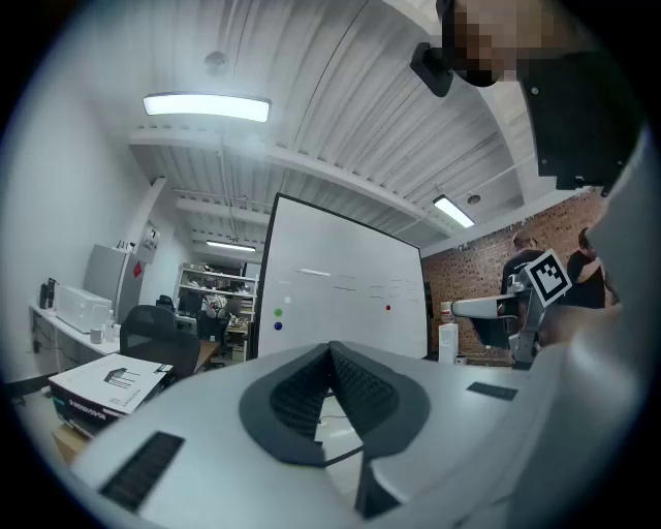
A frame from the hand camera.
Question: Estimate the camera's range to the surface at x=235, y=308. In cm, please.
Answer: 343.9

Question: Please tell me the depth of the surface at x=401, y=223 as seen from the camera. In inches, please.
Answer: 132.3

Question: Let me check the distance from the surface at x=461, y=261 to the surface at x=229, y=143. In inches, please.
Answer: 183.4

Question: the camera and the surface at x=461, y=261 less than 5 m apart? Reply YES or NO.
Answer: YES

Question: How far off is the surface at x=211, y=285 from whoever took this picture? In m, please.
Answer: 3.663

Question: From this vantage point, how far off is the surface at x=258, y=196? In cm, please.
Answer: 253.1

